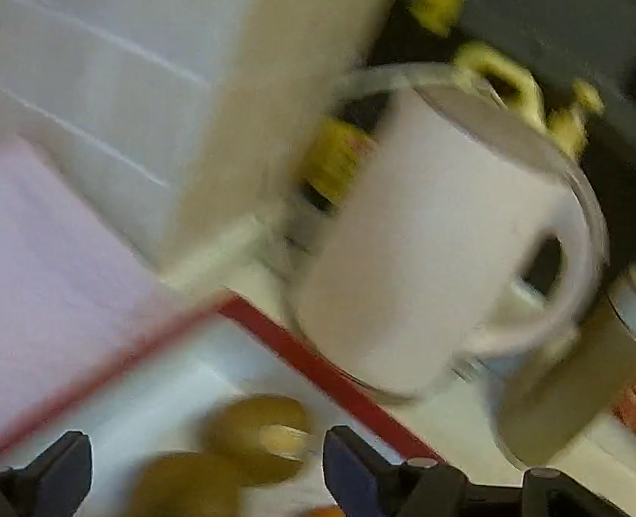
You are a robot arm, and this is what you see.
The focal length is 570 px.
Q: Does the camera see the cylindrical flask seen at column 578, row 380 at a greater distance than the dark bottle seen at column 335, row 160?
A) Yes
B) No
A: B) No
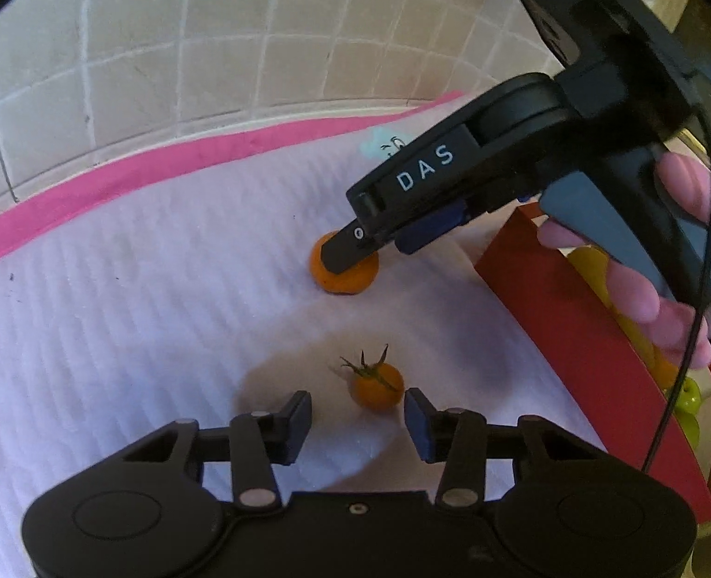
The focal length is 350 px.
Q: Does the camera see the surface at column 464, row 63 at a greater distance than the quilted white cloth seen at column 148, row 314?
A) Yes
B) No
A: A) Yes
